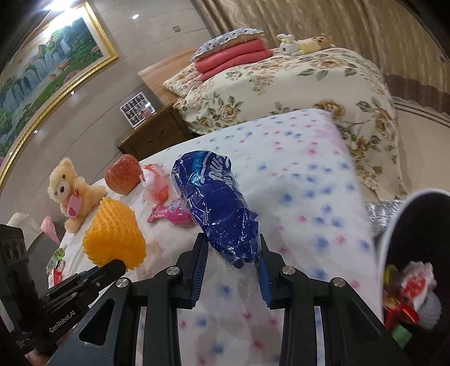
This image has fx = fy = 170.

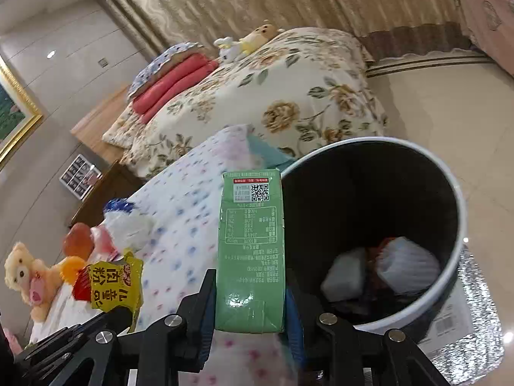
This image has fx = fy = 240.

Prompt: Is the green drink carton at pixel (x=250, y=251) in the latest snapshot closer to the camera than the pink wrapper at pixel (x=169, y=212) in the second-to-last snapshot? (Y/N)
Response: Y.

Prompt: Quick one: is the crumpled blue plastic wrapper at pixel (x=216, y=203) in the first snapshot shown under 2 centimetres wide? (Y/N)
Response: N.

